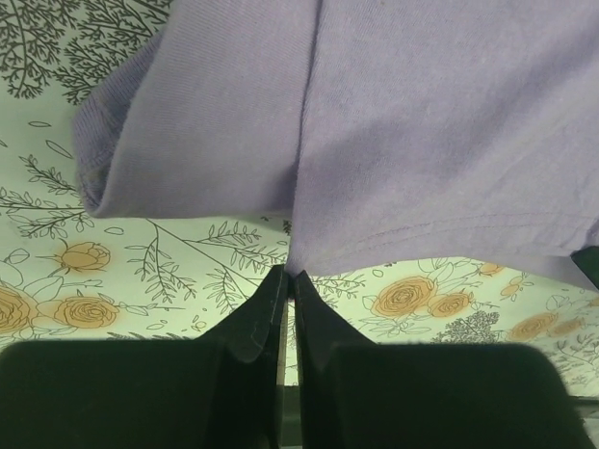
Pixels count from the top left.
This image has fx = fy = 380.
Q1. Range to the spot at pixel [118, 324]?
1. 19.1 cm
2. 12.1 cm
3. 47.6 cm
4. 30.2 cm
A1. 1

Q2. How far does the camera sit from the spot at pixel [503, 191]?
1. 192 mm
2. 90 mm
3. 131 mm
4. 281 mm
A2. 1

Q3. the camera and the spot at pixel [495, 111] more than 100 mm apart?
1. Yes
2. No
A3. 1

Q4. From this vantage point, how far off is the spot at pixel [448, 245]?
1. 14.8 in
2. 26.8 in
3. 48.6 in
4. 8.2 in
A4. 4

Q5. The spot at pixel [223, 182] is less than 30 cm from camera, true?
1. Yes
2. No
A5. 1

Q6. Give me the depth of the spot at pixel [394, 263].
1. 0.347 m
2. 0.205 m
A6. 2

